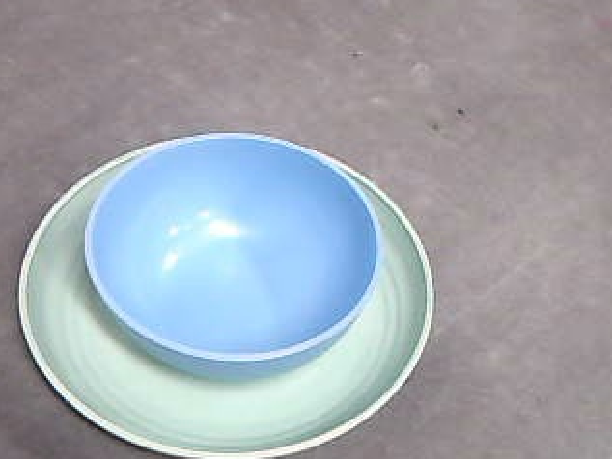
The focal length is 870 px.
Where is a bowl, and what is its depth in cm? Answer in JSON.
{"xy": [234, 247], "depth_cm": 46.7}
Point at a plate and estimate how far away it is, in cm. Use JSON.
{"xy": [377, 363], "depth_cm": 43.5}
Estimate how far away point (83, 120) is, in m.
0.52
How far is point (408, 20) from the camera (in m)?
0.62
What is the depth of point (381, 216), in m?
0.49
